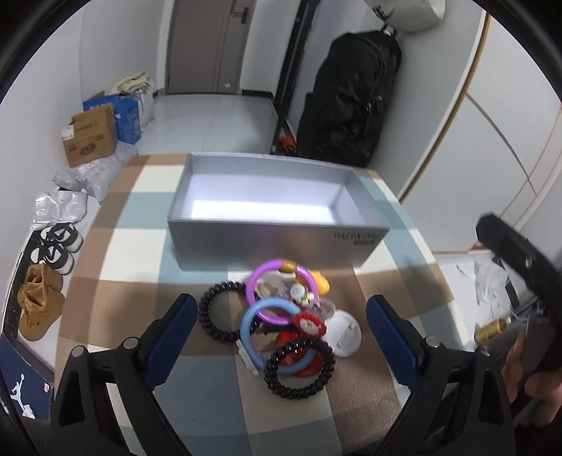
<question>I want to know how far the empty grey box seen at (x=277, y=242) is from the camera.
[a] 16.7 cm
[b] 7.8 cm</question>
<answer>a</answer>
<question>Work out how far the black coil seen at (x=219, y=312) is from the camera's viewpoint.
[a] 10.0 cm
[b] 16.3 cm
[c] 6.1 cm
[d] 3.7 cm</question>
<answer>b</answer>
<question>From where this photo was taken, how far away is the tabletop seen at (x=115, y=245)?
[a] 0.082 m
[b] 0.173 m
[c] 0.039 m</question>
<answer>b</answer>
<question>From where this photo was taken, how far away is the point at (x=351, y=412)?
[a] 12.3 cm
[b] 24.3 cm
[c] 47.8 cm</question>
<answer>a</answer>
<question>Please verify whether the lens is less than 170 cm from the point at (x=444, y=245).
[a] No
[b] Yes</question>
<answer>b</answer>
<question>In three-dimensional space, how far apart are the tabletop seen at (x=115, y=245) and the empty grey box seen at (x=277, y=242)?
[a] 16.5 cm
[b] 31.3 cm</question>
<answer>a</answer>
